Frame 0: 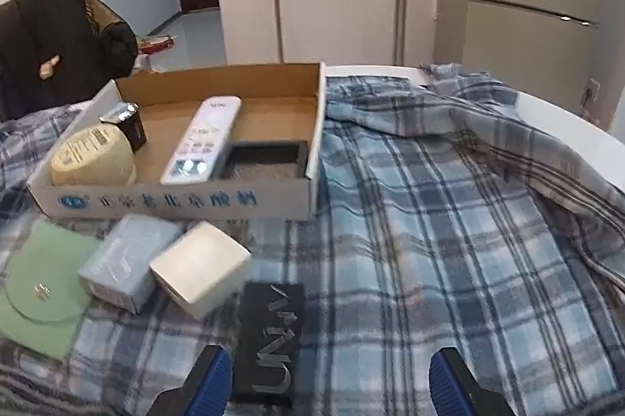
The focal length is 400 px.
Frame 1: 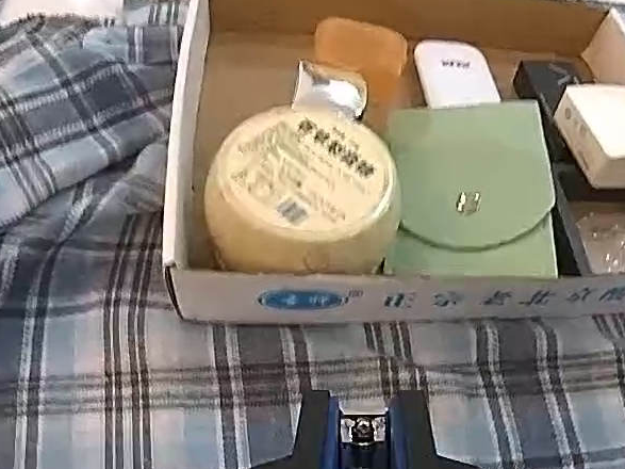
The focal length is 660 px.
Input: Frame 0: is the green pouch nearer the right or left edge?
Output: Left
